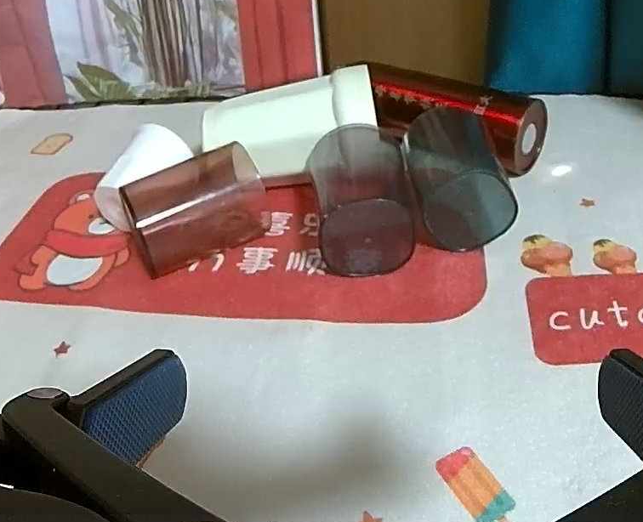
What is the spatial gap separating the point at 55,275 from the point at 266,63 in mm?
496

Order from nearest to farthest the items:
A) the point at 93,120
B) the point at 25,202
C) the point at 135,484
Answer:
the point at 135,484
the point at 25,202
the point at 93,120

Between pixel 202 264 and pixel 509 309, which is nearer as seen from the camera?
pixel 509 309

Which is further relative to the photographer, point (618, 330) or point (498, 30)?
point (498, 30)

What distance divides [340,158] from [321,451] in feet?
0.631

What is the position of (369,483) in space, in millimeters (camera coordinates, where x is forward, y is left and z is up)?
(286, -20, -105)

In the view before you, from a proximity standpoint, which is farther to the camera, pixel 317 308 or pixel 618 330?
pixel 317 308

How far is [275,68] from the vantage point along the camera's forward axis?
832mm

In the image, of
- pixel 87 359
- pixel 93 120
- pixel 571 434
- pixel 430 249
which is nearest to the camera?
pixel 571 434

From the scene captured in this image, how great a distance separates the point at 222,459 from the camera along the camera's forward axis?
305 millimetres

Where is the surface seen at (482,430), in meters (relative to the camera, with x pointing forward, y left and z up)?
(0.301, -0.078, -0.086)

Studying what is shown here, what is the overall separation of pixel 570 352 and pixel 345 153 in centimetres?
19.1

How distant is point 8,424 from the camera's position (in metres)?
0.084

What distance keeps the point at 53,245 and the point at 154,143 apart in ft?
0.373

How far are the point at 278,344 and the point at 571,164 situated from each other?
11.22 inches

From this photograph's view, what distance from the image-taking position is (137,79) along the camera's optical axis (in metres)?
0.840

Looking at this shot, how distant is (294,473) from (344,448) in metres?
0.027

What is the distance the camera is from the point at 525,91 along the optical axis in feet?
1.993

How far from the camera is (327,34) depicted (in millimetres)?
799

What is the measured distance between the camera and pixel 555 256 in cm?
39.6

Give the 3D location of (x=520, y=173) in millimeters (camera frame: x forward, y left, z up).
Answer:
(473, -155, 67)

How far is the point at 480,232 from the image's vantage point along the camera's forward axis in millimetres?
404

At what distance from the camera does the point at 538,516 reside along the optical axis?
25.8 cm
